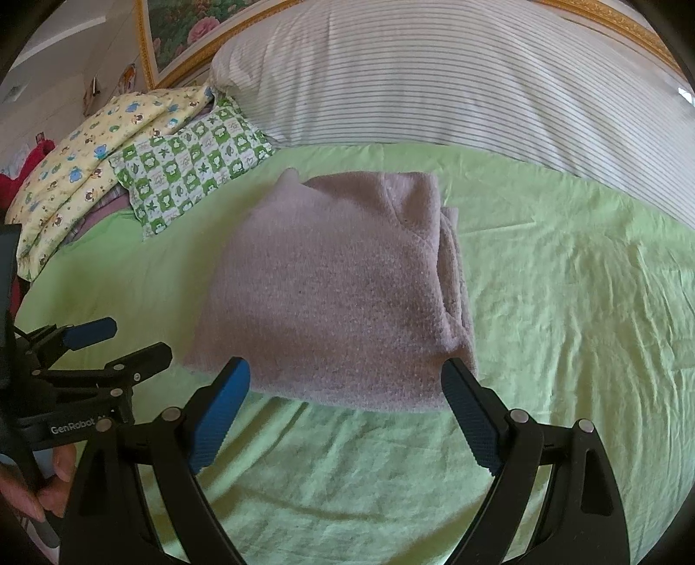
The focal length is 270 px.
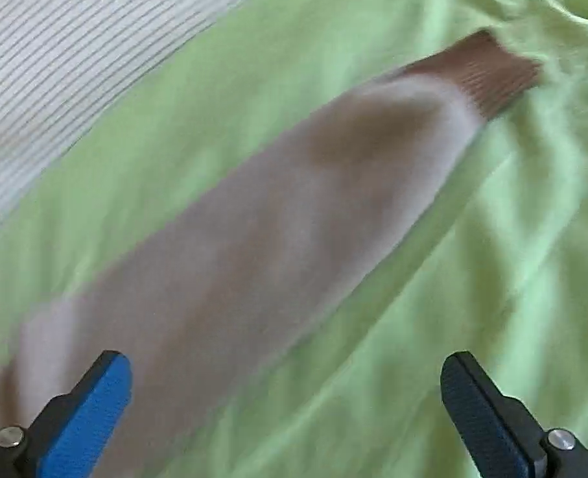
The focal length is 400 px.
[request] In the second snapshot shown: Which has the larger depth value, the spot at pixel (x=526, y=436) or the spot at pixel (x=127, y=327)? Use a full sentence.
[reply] In terms of distance to the camera, between the spot at pixel (x=526, y=436) and the spot at pixel (x=127, y=327) the larger belongs to the spot at pixel (x=127, y=327).
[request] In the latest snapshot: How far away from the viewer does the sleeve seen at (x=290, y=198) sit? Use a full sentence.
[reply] The picture puts the sleeve seen at (x=290, y=198) at a depth of 226 millimetres.
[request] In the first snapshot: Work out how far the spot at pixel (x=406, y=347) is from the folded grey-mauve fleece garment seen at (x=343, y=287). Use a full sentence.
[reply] The spot at pixel (x=406, y=347) and the folded grey-mauve fleece garment seen at (x=343, y=287) are 60 millimetres apart.
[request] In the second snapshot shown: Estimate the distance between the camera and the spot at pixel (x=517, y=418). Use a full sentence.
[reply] In camera coordinates, the spot at pixel (x=517, y=418) has a depth of 74 millimetres.
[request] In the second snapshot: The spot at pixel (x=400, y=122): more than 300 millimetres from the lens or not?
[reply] No.
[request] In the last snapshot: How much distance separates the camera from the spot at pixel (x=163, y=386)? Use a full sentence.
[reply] The range from the camera to the spot at pixel (x=163, y=386) is 205 millimetres.
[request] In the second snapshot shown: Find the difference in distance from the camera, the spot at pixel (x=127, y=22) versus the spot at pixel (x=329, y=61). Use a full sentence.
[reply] Relative to the spot at pixel (x=329, y=61), the spot at pixel (x=127, y=22) is further back by 43 millimetres.
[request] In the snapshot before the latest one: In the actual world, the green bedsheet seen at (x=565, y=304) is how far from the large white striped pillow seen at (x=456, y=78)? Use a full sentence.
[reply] The vector from the green bedsheet seen at (x=565, y=304) to the large white striped pillow seen at (x=456, y=78) has a length of 356 millimetres.
